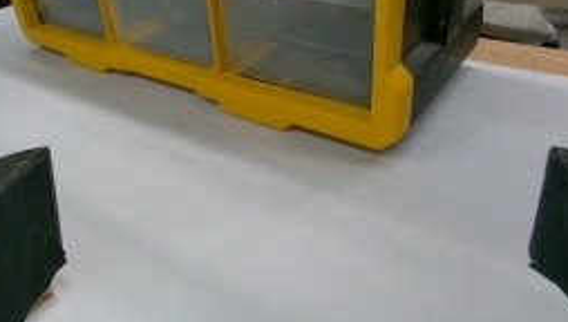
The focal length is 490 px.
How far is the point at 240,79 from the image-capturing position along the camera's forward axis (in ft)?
1.083

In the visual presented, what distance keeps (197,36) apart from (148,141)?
8.5 centimetres

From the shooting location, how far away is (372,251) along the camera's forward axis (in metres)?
0.230

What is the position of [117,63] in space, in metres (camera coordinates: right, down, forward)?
(-0.140, -0.082, 0.395)

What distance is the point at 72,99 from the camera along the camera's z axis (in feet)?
1.230

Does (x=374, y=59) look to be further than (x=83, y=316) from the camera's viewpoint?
Yes

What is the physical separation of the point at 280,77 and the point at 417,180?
0.355 feet

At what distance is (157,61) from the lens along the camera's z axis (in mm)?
368

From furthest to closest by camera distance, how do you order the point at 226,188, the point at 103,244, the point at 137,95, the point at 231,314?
the point at 137,95 → the point at 226,188 → the point at 103,244 → the point at 231,314

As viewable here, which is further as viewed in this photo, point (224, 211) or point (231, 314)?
point (224, 211)

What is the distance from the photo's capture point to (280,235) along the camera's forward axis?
242 mm

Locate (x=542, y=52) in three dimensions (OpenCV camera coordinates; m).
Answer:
(0.223, -0.095, 0.431)

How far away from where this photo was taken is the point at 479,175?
27.0 centimetres

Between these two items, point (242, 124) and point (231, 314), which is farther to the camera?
point (242, 124)

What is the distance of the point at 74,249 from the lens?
0.242m

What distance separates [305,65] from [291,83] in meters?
0.018

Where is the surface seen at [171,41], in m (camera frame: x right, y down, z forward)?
(-0.087, -0.092, 0.362)

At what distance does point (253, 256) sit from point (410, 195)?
89 mm

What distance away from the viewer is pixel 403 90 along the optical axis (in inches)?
10.20

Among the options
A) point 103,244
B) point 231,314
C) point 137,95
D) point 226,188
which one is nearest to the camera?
point 231,314

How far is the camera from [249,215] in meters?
0.255

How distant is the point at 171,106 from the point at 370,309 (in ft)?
0.712

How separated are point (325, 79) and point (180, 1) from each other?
0.122 m
